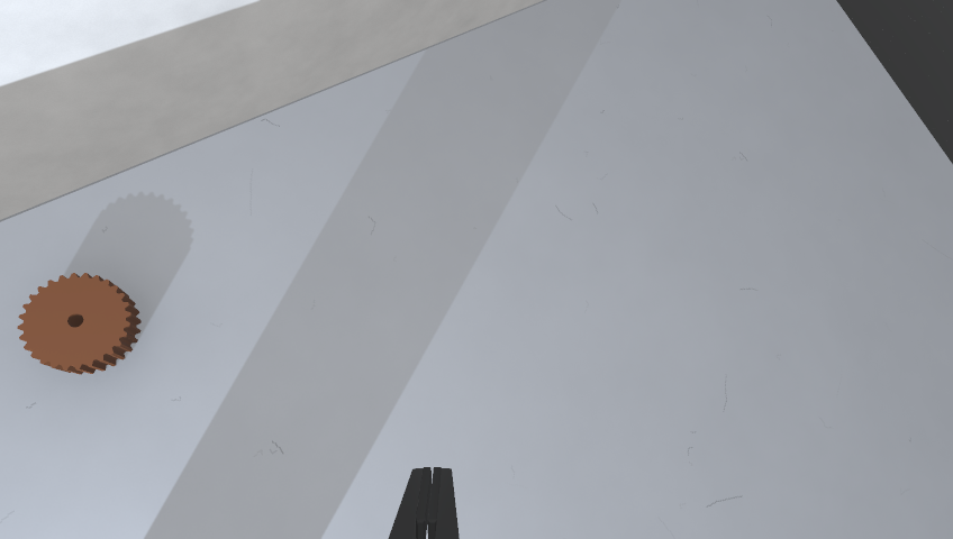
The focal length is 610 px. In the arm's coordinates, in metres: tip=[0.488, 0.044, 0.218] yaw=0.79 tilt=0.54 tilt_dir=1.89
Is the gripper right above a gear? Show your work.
Gear: at (65, 316)
Spot straight below the gripper: (369, 457)
Error right in the image ≈ -0.140 m
Error up in the image ≈ 0.063 m
Image right, in the arm's axes = (cos(yaw), sin(yaw)) = (cos(0.79), sin(0.79)) = (0.704, 0.710)
Image up, in the arm's axes = (-sin(yaw), cos(yaw)) = (-0.710, 0.704)
Move = error right × image right + error up × image up = -0.140 × (0.704, 0.710) + 0.063 × (-0.710, 0.704) = (-0.143, -0.055) m
Target = tip + move = (0.488, 0.044) + (-0.143, -0.055) = (0.345, -0.011) m
Length of the move = √((-0.143)² + (-0.055)²) = 0.153 m
Lined up (within 0.02 m)? 0.153 ≥ 0.02, so no
